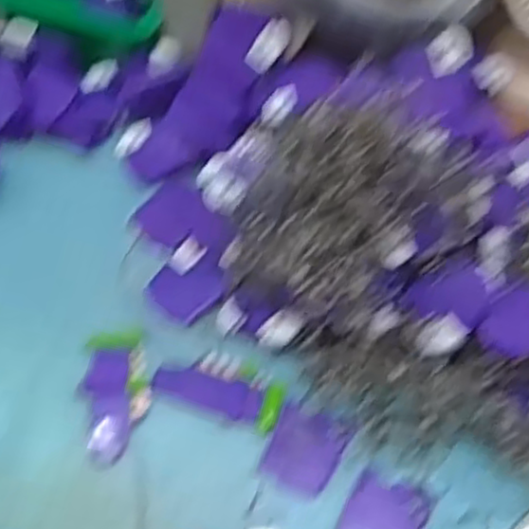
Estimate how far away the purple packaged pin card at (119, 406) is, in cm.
49.5
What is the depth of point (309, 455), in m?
0.48
